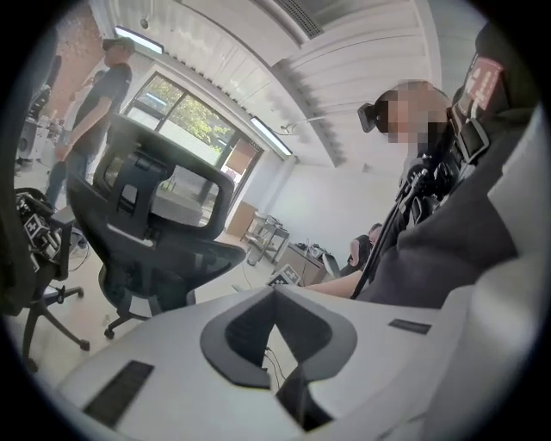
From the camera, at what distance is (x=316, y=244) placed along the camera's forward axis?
154.02 inches

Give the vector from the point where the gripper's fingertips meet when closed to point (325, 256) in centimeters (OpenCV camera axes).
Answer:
(128.4, 107.3, 336.3)

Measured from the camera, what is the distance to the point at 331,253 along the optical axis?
149.13 inches

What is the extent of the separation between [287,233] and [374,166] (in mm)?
3912

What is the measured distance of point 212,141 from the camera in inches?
168.65

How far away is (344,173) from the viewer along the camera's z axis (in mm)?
4240

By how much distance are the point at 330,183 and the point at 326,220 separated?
4.695 ft

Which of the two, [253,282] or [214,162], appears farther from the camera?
[214,162]

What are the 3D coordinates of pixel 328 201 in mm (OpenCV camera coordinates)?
(1724, -558, 4370)

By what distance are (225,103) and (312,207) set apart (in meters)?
4.902

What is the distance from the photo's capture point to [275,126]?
4188 mm

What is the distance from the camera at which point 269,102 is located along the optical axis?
10.339 ft

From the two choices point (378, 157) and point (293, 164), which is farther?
point (293, 164)

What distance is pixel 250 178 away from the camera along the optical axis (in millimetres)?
5486

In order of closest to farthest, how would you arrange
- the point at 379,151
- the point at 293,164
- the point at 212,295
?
the point at 212,295, the point at 379,151, the point at 293,164

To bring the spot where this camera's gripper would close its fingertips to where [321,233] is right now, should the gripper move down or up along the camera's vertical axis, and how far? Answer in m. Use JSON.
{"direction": "down", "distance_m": 0.518}

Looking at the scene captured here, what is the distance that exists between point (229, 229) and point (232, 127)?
172.22 inches

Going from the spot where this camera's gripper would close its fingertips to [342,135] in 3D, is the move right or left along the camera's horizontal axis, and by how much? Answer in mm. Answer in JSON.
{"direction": "right", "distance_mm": 1826}

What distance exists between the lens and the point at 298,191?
5360mm

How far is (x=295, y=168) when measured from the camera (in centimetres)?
588.4

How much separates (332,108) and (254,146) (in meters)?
3.814

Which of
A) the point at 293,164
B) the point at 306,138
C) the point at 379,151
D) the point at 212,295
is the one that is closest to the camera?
the point at 212,295

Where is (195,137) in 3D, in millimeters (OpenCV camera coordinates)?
(-3153, -2966, 3835)

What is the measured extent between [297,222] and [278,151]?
335.8cm

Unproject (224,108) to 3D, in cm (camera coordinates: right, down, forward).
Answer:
(-200.3, -394.1, 361.8)

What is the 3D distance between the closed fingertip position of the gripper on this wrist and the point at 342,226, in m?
4.195
